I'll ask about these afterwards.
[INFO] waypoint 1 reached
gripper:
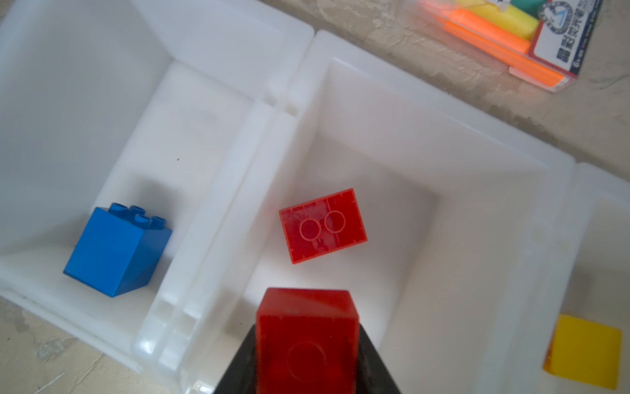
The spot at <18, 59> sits 103 millimetres from the camera.
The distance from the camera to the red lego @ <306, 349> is 72 millimetres.
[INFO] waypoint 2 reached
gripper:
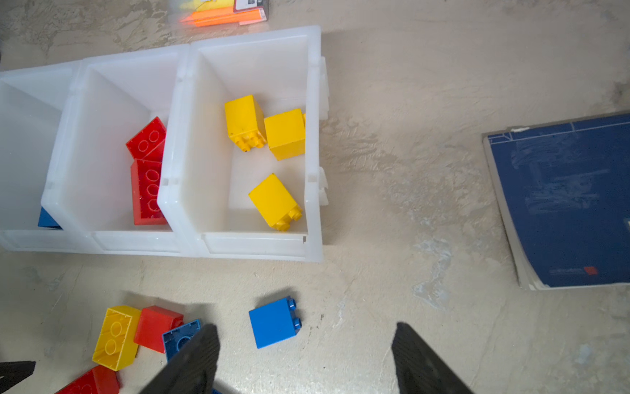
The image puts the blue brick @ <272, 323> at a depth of 220 millimetres.
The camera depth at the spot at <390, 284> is 227 millimetres.
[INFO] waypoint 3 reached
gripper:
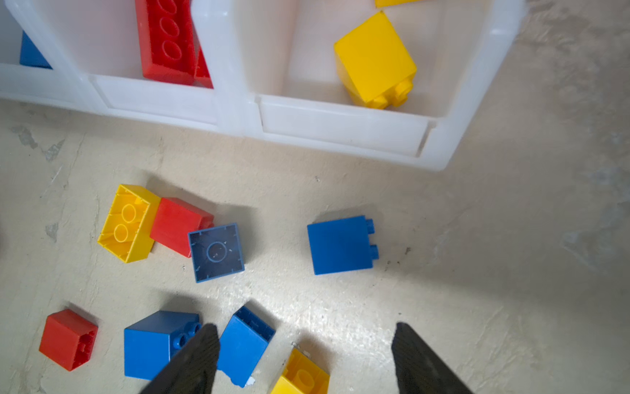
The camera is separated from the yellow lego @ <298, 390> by 145 millimetres.
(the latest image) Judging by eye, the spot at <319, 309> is 176 millimetres from the camera.
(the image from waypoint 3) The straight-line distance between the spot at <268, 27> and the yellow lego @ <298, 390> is 200 millimetres.
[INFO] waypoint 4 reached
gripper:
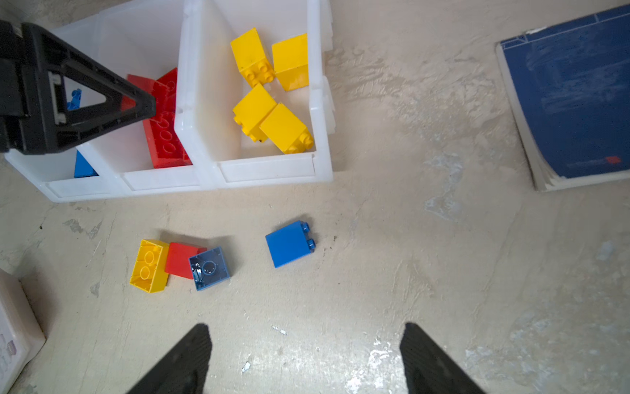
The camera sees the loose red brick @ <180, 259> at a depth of 260 millimetres.
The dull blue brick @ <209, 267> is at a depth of 241 millimetres.
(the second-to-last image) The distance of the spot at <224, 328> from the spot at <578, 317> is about 232 millimetres.
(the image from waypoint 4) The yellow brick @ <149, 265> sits 266 millimetres from the camera.
